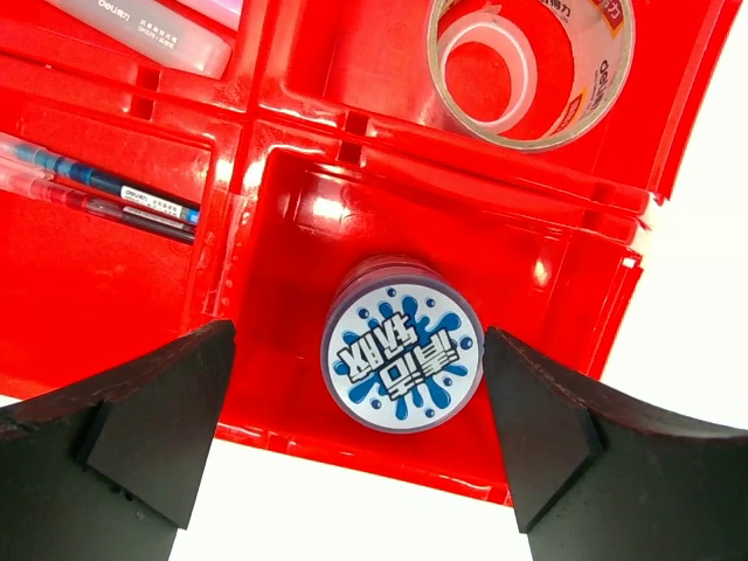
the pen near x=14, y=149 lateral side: Left
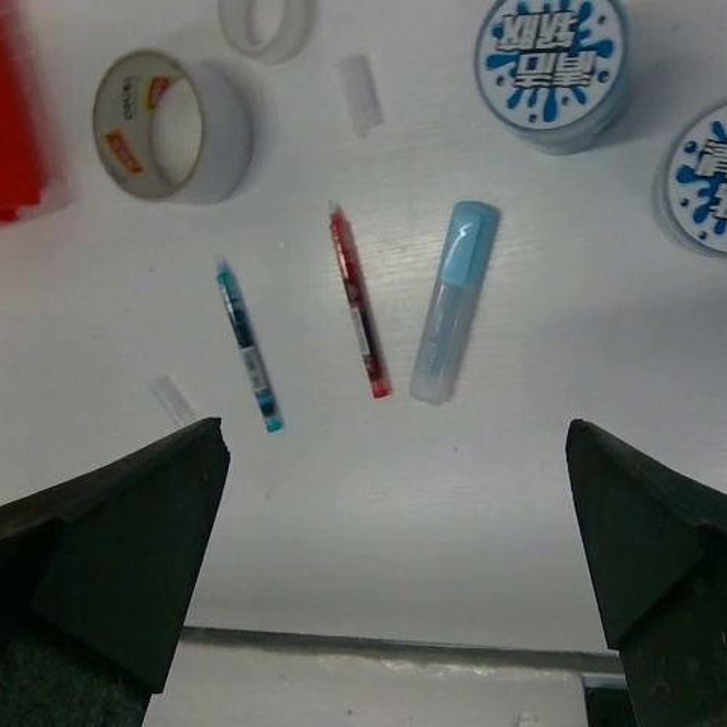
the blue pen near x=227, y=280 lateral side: Left
